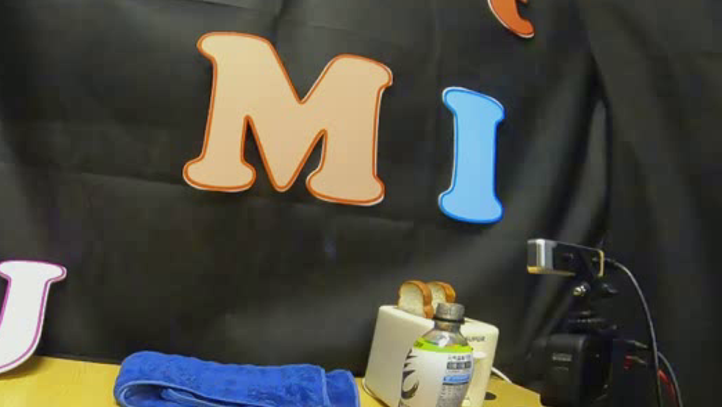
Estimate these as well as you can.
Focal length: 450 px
Query: Give me the range from the camera to the point at (143,180). [millimeters]
Result: The range from the camera to the point at (143,180) is 639 millimetres.
Query: Next, the distance between the point at (89,98) and the point at (403,248). [millimeters]
Result: In the real scene, the point at (89,98) and the point at (403,248) are separated by 612 millimetres, point to point.
Query: If I'm looking through this camera, how far away is the point at (89,98)? [millimeters]
Result: By my estimate, the point at (89,98) is 616 millimetres from the camera.
Query: How far away does the point at (565,296) sit from the point where this was shot? [millimeters]
Result: The distance between the camera and the point at (565,296) comes out to 801 millimetres.
Query: Find the distance between the point at (565,296) and the point at (143,180). [millimeters]
Result: Measured in 3D, the distance from the point at (565,296) to the point at (143,180) is 808 millimetres.
Query: The point at (141,50) is how far from the camera? [millimeters]
Result: The point at (141,50) sits 645 millimetres from the camera.
